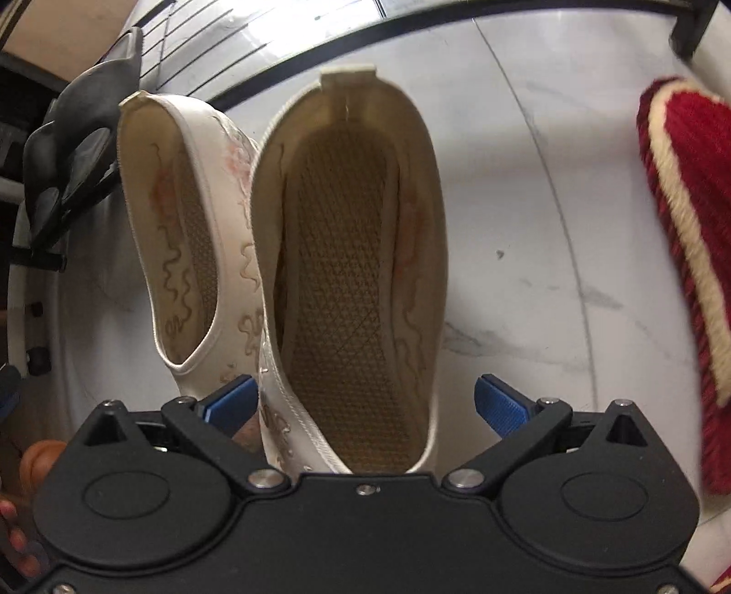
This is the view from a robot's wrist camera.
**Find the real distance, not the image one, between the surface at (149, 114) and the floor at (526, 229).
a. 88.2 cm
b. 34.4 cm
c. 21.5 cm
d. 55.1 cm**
c

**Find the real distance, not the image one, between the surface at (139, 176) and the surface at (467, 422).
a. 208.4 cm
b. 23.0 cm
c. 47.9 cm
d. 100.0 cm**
b

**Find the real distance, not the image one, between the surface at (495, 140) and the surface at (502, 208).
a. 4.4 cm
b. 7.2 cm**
a

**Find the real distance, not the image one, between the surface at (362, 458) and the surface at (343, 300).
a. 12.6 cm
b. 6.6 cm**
b

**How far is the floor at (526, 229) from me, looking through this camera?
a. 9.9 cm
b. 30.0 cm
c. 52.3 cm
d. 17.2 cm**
d

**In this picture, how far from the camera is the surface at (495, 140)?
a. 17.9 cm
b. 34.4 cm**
a

